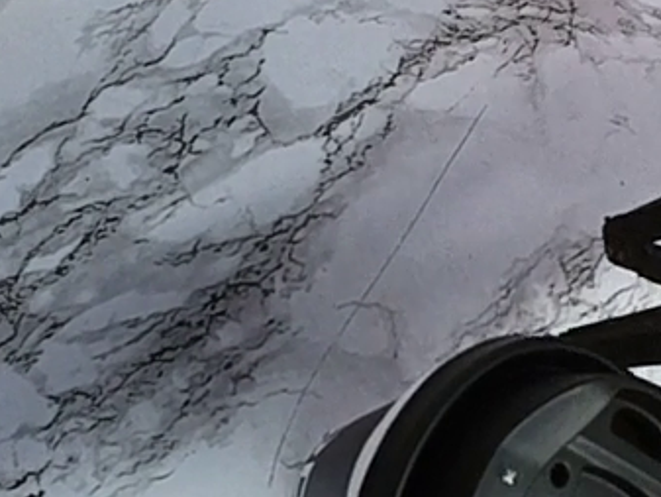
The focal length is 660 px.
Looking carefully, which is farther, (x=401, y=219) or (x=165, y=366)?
(x=401, y=219)

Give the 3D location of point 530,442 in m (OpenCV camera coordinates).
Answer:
(0.034, 0.032, 0.105)

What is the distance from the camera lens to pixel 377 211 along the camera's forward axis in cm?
25.8

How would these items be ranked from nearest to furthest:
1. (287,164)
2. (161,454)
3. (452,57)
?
1. (161,454)
2. (287,164)
3. (452,57)

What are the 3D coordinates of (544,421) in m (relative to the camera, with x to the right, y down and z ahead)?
(0.037, 0.029, 0.107)

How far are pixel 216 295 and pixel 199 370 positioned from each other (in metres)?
0.03

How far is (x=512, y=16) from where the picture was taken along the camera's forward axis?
315mm

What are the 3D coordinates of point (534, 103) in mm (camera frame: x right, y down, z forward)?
(97, -70, 301)

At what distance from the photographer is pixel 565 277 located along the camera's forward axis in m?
0.28

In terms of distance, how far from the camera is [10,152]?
0.22 meters

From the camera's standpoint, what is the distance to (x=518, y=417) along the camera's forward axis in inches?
4.23

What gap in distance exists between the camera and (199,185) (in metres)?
0.24

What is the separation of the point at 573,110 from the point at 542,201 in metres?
0.06

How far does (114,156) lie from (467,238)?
14.2cm

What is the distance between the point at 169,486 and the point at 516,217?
17.8 centimetres

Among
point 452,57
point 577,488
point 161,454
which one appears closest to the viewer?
point 577,488

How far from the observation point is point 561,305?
272 mm

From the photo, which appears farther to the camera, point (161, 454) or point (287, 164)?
point (287, 164)

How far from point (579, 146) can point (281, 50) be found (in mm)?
147

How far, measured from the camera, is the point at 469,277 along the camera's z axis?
0.26 m

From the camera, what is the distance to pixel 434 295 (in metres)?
0.26

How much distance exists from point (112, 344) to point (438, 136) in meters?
0.16
